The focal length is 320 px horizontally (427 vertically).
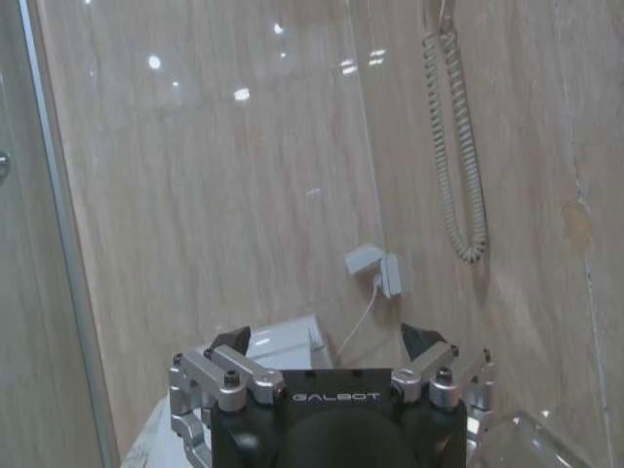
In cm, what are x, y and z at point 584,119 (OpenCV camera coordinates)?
(22.1, -7.3, 26.4)

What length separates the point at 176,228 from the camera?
108.9 centimetres

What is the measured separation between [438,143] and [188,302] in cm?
92.8

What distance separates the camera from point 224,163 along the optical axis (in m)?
1.087

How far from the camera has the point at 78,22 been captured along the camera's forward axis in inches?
42.52

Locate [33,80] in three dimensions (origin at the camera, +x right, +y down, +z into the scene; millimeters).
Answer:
(-947, -391, 1052)

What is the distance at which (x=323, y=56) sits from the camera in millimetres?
1078

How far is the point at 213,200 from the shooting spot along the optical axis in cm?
109.0

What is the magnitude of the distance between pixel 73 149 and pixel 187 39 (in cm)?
48.8

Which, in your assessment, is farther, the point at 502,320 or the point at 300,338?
the point at 300,338

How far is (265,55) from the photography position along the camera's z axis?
3.533ft

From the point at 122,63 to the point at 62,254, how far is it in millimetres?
525

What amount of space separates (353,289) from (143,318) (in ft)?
2.388

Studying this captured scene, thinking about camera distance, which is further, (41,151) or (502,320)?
(41,151)

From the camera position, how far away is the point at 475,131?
42.3 centimetres

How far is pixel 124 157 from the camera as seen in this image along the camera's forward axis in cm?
108.4

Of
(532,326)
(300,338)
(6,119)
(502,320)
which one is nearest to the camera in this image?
(532,326)

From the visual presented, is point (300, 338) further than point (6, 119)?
No

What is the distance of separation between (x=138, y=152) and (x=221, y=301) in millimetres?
477

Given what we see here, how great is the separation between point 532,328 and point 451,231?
13.2 cm

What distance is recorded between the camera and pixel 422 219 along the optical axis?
26.80 inches

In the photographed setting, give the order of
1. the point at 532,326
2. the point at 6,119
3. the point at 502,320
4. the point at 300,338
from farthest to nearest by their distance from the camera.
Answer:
the point at 6,119, the point at 300,338, the point at 502,320, the point at 532,326

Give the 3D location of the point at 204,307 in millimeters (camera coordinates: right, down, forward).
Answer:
(-390, 181, 1092)
